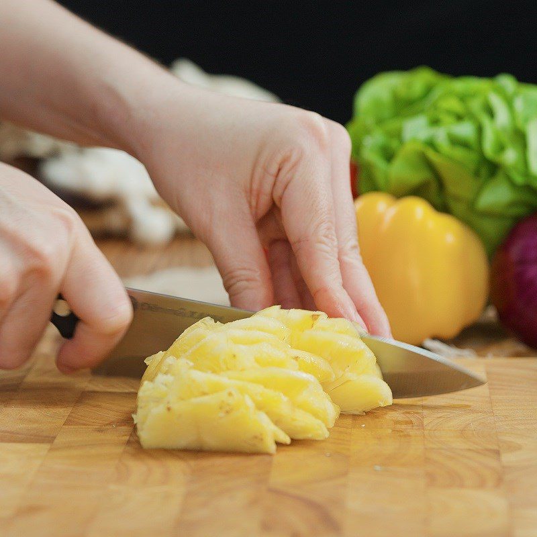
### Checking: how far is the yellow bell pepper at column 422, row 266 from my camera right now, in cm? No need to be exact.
73 centimeters, roughly.

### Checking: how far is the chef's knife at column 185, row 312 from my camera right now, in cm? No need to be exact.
60 centimeters, roughly.

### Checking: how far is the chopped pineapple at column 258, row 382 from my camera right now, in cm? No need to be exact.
53 centimeters, roughly.

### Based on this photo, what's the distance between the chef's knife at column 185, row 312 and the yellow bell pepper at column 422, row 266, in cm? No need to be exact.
19 centimeters or so.

